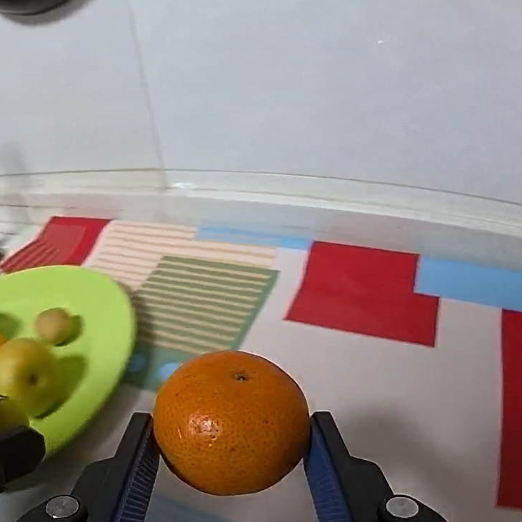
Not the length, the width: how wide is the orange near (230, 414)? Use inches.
1.6 in
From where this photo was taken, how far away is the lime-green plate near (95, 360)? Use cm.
27.7 cm
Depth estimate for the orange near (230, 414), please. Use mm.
102 mm
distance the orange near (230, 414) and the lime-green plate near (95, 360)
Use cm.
19.7 cm
